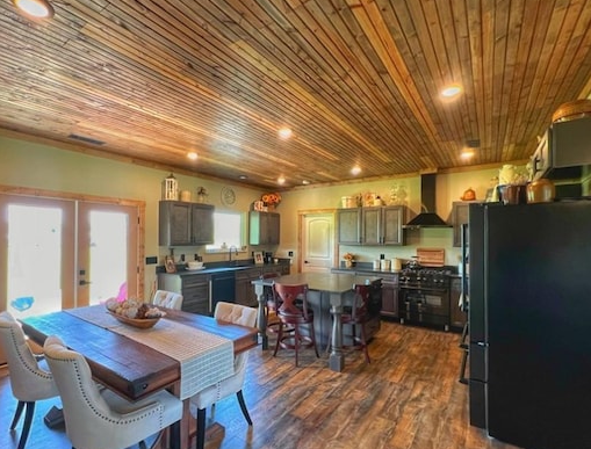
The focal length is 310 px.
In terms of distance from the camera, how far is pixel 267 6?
1687 mm

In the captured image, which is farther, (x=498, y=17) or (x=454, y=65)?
(x=454, y=65)

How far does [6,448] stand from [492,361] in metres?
3.64

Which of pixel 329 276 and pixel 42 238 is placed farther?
pixel 329 276

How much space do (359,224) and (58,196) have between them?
4984 mm

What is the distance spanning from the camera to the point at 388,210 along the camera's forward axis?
5.97 meters

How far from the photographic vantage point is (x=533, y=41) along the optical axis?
2079mm

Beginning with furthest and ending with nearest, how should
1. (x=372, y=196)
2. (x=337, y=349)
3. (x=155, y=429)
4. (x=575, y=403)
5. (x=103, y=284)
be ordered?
1. (x=372, y=196)
2. (x=103, y=284)
3. (x=337, y=349)
4. (x=575, y=403)
5. (x=155, y=429)

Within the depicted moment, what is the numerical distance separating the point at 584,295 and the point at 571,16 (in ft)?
5.61

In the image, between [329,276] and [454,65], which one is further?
[329,276]

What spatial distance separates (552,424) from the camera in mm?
2221

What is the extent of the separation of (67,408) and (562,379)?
3.13 meters

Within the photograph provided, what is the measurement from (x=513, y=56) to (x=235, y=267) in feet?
17.8

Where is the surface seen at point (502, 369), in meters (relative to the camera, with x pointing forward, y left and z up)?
(2.39, -1.55, -1.10)

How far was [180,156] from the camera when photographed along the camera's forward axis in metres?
4.65

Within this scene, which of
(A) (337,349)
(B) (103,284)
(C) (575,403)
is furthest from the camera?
(B) (103,284)

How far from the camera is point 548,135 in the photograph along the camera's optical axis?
2.38m

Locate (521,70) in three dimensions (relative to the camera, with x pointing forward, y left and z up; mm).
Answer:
(2442, -1661, 1135)

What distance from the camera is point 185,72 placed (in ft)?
7.59

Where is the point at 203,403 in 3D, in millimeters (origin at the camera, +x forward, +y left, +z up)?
(2028, 636, -1231)

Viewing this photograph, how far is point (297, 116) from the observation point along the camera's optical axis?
3194 millimetres

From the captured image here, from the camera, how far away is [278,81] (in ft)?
8.15

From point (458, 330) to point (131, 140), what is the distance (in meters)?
5.64
